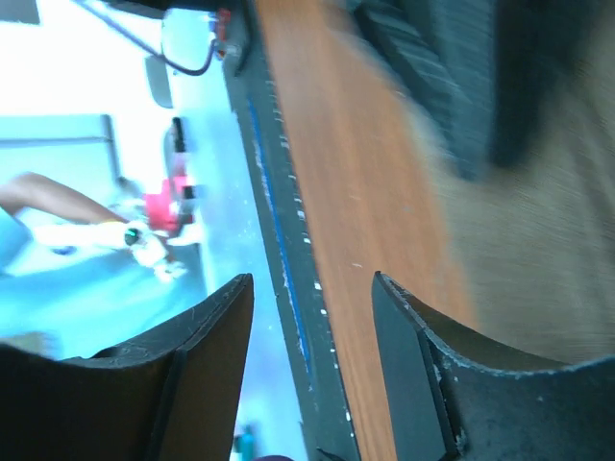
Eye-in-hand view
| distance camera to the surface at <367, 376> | 28 cm |
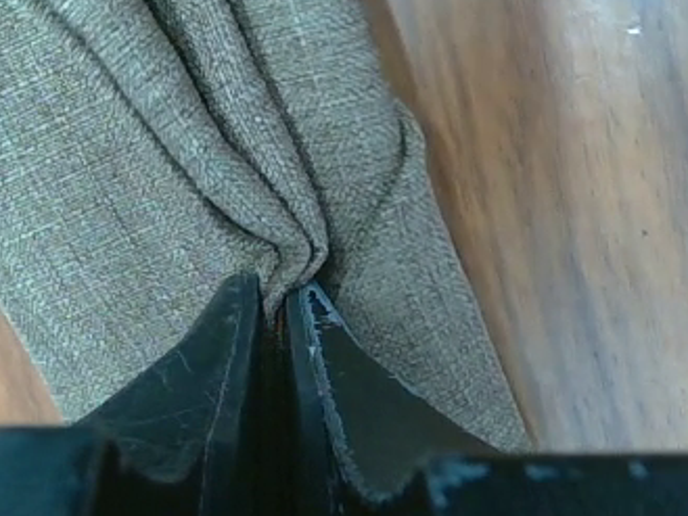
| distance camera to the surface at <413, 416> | 9 cm |
